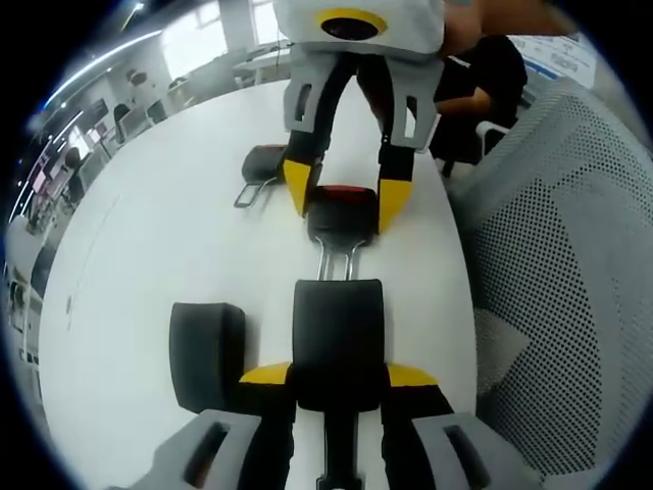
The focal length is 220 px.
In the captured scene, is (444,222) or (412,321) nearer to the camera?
(412,321)

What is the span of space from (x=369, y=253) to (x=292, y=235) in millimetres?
61

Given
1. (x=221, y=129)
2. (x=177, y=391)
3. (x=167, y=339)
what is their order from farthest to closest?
(x=221, y=129) → (x=167, y=339) → (x=177, y=391)

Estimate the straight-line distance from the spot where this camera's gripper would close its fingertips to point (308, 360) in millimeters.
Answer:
27

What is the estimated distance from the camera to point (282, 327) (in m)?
0.132

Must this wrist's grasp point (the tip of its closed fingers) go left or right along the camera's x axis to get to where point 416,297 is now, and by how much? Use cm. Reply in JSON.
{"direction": "right", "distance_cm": 5.3}

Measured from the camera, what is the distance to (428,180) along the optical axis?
198 mm

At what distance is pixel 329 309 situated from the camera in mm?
107

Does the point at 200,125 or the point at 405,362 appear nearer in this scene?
the point at 405,362

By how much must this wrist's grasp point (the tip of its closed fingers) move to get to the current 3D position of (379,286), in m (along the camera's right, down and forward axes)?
(0.019, -0.044, -0.005)

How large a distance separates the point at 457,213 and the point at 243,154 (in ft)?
0.825

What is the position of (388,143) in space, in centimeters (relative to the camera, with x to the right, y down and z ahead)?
(3.4, -7.3, 12.2)

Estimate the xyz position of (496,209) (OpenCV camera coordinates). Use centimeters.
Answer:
(14.6, -4.4, 15.4)

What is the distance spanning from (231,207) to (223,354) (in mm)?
134

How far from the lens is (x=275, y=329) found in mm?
132

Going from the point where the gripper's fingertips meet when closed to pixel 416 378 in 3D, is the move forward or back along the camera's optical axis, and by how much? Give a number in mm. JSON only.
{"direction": "back", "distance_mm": 33}

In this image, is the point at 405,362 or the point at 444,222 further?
the point at 444,222

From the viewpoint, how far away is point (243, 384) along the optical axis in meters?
0.076

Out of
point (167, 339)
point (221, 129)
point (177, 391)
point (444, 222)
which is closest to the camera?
point (177, 391)

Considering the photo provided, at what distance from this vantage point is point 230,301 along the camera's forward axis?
140mm

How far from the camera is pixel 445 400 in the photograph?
0.063 meters

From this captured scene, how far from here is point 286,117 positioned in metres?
0.123

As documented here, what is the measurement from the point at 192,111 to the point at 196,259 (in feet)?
1.711

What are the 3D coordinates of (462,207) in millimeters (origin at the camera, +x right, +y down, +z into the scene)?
(127, -51, 186)

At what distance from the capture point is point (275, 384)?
0.262 feet

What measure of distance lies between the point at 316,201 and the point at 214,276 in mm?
97

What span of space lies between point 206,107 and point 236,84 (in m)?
1.280
